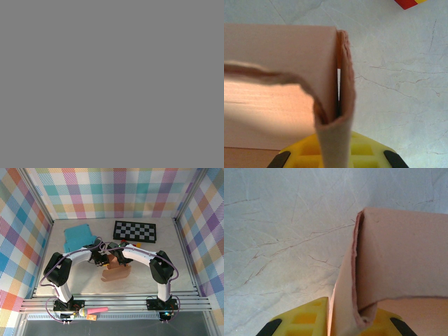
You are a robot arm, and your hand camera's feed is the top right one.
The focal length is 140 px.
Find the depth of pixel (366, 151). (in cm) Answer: 7.0
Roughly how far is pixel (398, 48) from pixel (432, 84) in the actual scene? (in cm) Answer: 8.7
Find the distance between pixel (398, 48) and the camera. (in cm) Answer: 17.8
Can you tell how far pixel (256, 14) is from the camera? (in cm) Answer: 12.2
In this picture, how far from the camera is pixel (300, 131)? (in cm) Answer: 9.5
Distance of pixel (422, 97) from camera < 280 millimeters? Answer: Yes.
